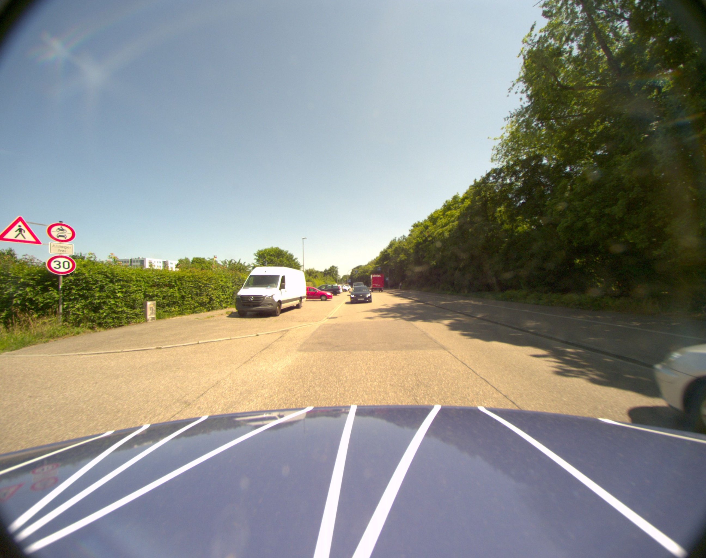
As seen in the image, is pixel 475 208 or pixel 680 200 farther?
pixel 475 208

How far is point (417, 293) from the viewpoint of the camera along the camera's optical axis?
23.2m

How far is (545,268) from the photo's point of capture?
44.8ft

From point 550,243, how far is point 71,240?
1898 centimetres

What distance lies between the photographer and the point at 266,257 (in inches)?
1965

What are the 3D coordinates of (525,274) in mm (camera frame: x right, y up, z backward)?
(10903, 442, -15757)

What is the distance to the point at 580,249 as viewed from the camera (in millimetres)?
15238

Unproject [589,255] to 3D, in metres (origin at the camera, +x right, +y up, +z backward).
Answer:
(12.40, 1.40, -13.06)

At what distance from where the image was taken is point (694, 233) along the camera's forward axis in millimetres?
6224

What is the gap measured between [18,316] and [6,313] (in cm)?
39

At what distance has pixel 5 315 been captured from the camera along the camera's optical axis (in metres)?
7.15

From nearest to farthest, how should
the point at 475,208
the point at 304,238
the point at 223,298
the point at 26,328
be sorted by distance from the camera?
the point at 26,328 → the point at 223,298 → the point at 475,208 → the point at 304,238

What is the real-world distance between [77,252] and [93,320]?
43.3 m

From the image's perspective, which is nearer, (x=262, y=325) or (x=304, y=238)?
(x=262, y=325)

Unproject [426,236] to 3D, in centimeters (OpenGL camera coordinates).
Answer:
(1154, 727, -3993)

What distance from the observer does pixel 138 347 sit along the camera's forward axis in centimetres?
657

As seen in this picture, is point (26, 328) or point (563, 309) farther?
point (563, 309)

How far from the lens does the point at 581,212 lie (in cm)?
923

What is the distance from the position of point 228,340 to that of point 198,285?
7.44 metres

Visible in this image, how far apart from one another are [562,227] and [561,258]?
668 cm

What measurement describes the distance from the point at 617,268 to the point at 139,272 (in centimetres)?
2018

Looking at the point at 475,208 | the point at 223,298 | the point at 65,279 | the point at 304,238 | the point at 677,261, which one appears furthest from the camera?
the point at 304,238

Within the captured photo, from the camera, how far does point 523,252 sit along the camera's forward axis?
15625 mm
